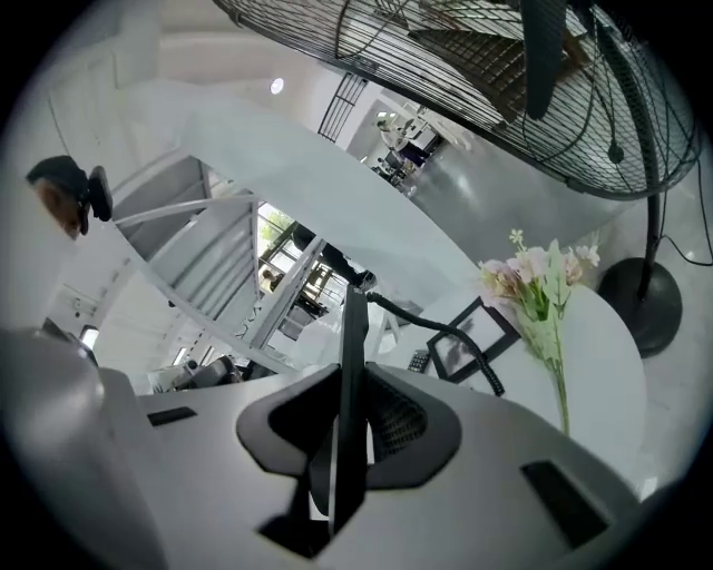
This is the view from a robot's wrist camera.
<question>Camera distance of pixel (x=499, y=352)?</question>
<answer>approximately 0.204 metres</answer>
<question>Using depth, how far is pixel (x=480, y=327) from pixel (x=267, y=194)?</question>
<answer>approximately 0.709 metres</answer>
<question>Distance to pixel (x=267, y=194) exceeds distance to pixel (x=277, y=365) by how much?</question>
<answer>approximately 0.102 metres</answer>
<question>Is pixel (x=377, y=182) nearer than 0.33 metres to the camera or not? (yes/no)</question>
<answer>no</answer>
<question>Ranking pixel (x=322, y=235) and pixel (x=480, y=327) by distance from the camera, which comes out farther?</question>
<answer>pixel (x=322, y=235)</answer>
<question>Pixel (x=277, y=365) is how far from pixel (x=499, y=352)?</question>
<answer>approximately 0.502 metres</answer>
